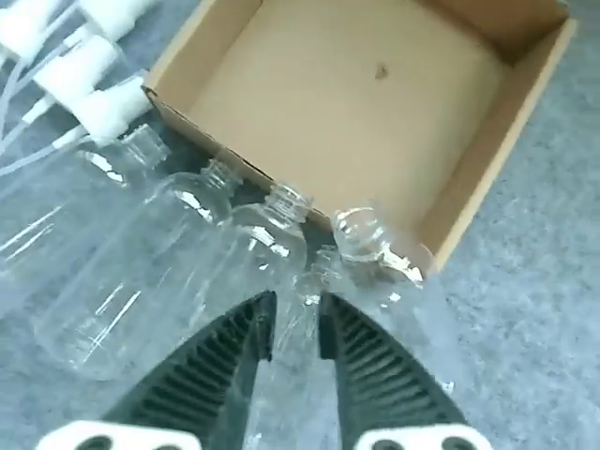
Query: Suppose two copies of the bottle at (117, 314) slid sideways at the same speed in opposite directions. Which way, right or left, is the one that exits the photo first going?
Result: Left
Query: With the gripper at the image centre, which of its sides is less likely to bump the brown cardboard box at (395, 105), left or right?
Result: Left
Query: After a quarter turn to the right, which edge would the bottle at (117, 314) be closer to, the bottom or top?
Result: Top
